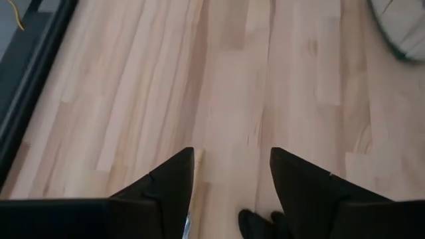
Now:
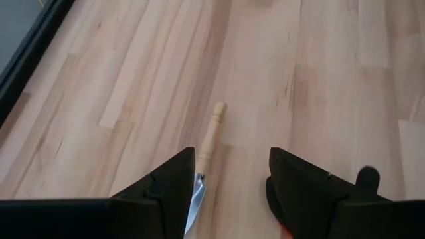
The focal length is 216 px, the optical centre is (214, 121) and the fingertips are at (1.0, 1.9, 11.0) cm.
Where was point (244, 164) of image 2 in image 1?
[221, 199]
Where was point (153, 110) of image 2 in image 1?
[142, 154]
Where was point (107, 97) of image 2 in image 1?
[101, 143]
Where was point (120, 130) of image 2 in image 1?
[116, 173]
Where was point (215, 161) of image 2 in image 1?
[198, 197]
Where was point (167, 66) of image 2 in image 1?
[151, 111]
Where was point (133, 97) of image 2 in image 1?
[124, 142]
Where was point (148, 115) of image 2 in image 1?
[138, 159]
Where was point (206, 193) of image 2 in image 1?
[192, 226]
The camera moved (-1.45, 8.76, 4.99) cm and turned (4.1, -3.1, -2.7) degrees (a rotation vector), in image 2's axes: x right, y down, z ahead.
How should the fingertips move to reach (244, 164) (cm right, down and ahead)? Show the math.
Same point in image 1: (221, 199)
Lens distortion: small
With the camera's turn undone = (221, 199) rotated by (-4.1, 3.1, 2.7) degrees = (229, 218)
Parallax in y = 218 - 164 = 54 px
Pixels from centre = 218 - 121 = 97 px
Depth = (focal length · move down - pixels from centre · move ahead) / parallax = (216 · 8.76 - 97 · 4.99) / 54 = (1892.16 - 484.03) / 54 = 1408.13 / 54 = 26.1 cm
Right of the camera = (x - centre x) · depth / focal length = (244 - 214) · 26.1 / 216 = 3.6 cm
Down from the camera = (y - centre y) · depth / focal length = (164 - 121) · 26.1 / 216 = 5.2 cm
Offset = (right, down, depth) - fingertips = (3.6, 5.2, 26.1) - (1.0, 1.9, 11.0) = (2.6, 3.3, 15.1) cm
Between the fingers? no
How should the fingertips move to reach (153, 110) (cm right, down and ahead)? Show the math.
Same point in image 1: (142, 154)
Lens distortion: small
With the camera's turn undone = (142, 154) rotated by (-4.1, 3.1, 2.7) degrees = (152, 166)
Parallax in y = 166 - 110 = 56 px
Pixels from centre = 166 - 121 = 45 px
Depth = (focal length · move down - pixels from centre · move ahead) / parallax = (216 · 8.76 - 45 · 4.99) / 56 = (1892.16 - 224.55) / 56 = 1667.61 / 56 = 29.8 cm
Right of the camera = (x - centre x) · depth / focal length = (153 - 214) · 29.8 / 216 = -8.4 cm
Down from the camera = (y - centre y) · depth / focal length = (110 - 121) · 29.8 / 216 = -1.5 cm
Offset = (right, down, depth) - fingertips = (-8.4, -1.5, 29.8) - (1.0, 1.9, 11.0) = (-9.4, -3.4, 18.8) cm
Between the fingers? no
